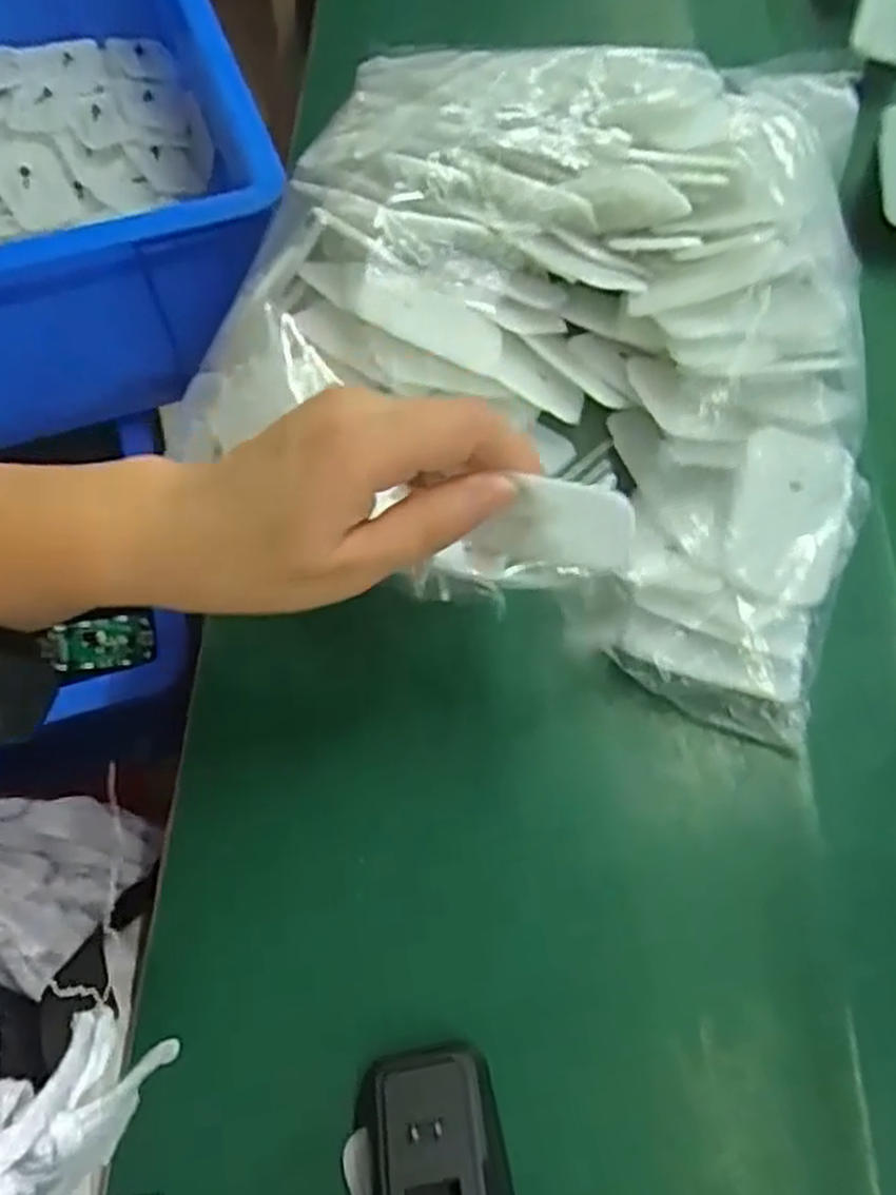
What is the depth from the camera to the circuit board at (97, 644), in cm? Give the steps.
Opposite edges: (41, 649), (154, 636)
Real size parallel to the image plane ≈ 7.3 cm
Size in pixels = √((154 − 41)² + (649 − 636)²) = 114 px
Focal length ≈ 820 px
Distance from the camera = focal length × real size / size in pixels = 820 × 7.3 / 114 = 52.5 cm
